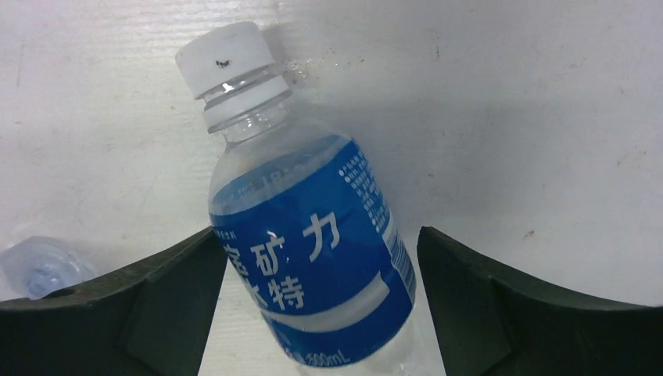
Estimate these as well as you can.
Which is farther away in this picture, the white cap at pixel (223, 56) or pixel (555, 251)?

I'd go with pixel (555, 251).

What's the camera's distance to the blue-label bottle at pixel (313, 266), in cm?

Close to 10.7 centimeters.

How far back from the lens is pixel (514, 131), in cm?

Around 15.0 centimeters.

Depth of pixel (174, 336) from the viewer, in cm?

Looks like 9.6 centimeters.

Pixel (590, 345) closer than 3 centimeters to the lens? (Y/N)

N.

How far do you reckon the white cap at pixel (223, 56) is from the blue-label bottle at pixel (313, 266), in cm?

About 7.7 centimeters apart.

